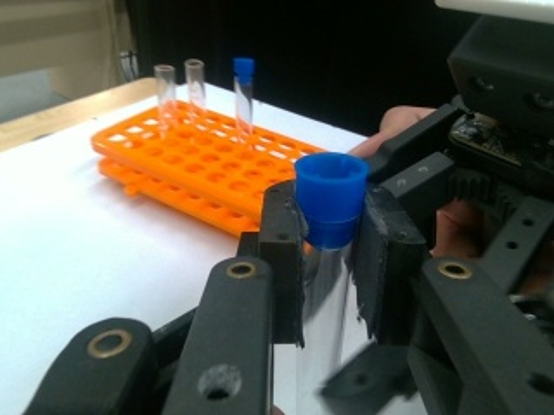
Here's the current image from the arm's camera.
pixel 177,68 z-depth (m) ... 1.412
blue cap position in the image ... 331,194
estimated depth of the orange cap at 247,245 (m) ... Not in view.
